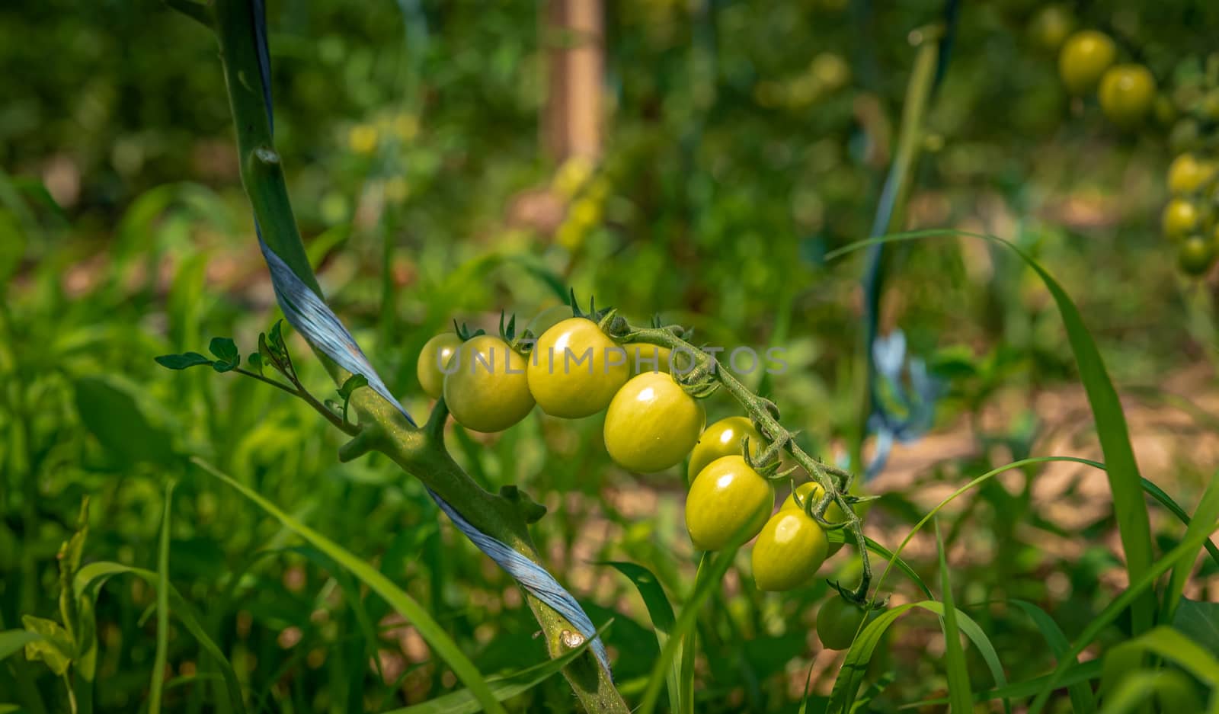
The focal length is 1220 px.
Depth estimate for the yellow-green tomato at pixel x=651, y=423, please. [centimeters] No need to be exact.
41 centimeters
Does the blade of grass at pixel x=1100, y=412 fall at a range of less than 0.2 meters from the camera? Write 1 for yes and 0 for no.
0
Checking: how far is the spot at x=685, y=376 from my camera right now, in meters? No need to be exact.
0.41 meters
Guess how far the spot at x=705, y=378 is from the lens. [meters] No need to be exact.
0.41 meters
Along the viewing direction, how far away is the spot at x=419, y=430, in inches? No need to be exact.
18 inches
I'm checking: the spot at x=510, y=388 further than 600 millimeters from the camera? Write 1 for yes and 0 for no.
0
